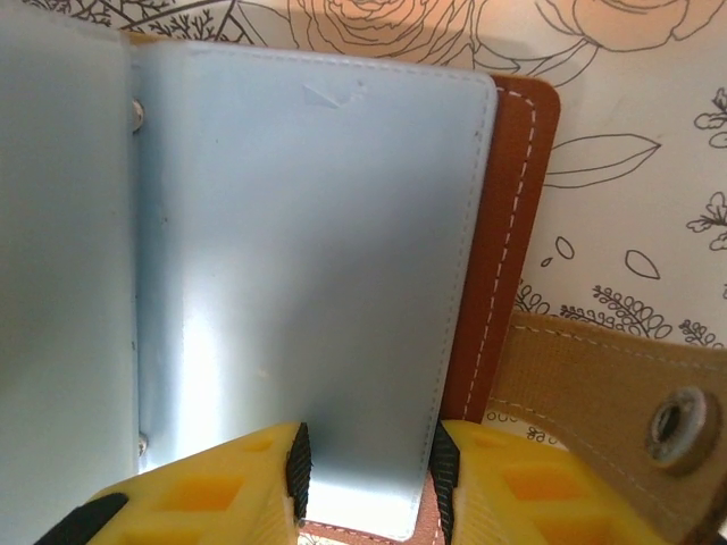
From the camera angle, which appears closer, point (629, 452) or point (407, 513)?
point (629, 452)

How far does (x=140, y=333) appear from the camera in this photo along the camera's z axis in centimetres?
9.3

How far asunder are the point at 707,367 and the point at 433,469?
0.177 feet

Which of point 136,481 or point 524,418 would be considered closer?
point 136,481

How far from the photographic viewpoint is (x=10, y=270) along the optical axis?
2.61 inches

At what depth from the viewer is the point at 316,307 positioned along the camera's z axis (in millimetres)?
82

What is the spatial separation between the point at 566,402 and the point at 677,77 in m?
0.058

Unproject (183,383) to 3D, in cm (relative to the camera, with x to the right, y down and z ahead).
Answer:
(-3.8, 2.3, 9.3)

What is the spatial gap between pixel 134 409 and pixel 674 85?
0.392 feet

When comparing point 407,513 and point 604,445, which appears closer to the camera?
point 604,445

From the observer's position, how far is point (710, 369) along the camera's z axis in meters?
0.064

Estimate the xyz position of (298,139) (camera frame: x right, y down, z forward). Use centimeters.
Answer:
(-1.2, -2.2, 7.5)

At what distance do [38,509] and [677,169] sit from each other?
0.127 metres

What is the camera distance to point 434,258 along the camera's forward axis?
7.7 centimetres

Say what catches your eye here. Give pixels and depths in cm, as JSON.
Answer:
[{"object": "card holder", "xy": [517, 227], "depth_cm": 7.6}]

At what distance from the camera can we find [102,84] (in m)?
0.075

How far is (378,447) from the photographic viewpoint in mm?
90

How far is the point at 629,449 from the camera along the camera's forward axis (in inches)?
2.72
